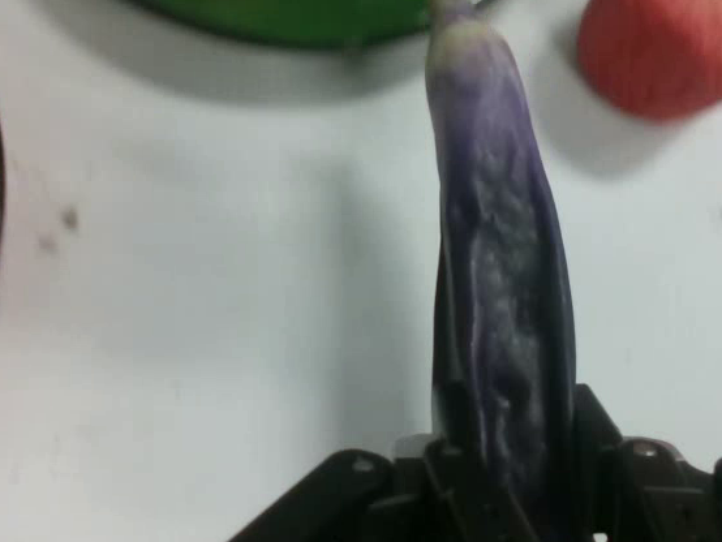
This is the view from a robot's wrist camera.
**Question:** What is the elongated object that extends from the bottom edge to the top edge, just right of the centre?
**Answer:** A purple eggplant.

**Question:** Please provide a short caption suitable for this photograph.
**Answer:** A black gripper holds a purple eggplant above a white surface.

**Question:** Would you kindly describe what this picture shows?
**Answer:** The picture shows a long purple eggplant at a black gripper over a white, slightly marked surface, with part of a rounded green object and a round red object at the top edge.

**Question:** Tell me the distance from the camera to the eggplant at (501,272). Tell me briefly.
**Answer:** 6.6 inches or so.

